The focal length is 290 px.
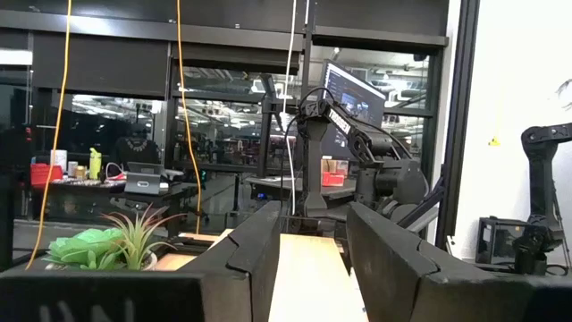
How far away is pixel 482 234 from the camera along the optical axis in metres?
2.918

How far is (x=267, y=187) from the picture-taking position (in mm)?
1301

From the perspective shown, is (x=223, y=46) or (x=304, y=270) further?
(x=223, y=46)

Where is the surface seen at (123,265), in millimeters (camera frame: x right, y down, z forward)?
(-220, 135, 382)

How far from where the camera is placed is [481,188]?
114.98 inches

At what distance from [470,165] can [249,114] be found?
2402mm

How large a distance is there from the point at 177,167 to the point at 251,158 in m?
0.821

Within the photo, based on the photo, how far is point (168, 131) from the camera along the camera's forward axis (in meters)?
3.051

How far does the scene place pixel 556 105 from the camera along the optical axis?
2.722m

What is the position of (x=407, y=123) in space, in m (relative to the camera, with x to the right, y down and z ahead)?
(1.408, -0.475, 3.430)

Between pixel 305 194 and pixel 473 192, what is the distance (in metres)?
2.854

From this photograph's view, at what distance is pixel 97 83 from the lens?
2.876 meters

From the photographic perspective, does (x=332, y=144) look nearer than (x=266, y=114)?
Yes

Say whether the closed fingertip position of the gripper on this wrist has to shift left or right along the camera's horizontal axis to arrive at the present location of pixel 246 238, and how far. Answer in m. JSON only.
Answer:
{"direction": "left", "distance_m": 0.021}

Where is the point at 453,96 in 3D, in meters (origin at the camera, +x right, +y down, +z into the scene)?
(0.414, -0.170, 0.721)

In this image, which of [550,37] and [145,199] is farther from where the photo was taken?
[550,37]

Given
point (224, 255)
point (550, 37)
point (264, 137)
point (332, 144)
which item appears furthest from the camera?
point (550, 37)

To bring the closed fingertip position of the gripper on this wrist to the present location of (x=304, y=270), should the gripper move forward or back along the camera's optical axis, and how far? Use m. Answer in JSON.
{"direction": "forward", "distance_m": 0.262}

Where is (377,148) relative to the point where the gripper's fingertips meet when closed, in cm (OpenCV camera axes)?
(16.0, -4.8, 44.5)

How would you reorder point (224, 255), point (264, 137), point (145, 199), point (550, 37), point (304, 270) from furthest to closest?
point (550, 37), point (145, 199), point (264, 137), point (304, 270), point (224, 255)

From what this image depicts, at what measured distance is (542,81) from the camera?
8.959ft

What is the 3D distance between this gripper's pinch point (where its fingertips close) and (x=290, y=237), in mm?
413

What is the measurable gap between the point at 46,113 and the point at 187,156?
4.596 ft

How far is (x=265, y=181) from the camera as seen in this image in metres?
1.345

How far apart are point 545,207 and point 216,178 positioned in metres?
3.048

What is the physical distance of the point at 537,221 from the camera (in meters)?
0.737

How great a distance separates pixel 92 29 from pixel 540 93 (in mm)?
4384
